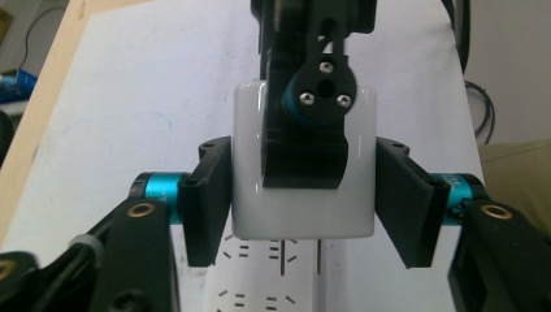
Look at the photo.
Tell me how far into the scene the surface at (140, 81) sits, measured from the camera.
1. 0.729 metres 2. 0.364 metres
2
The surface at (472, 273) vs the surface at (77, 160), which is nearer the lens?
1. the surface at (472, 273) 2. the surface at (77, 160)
1
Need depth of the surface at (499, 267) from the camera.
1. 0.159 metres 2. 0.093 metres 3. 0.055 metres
3
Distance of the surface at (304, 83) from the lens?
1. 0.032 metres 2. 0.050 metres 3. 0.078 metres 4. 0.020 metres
3
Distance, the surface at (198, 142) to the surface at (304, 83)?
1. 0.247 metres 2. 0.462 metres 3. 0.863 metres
1
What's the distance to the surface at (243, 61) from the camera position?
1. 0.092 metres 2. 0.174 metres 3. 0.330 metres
3
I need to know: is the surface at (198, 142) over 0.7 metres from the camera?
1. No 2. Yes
1
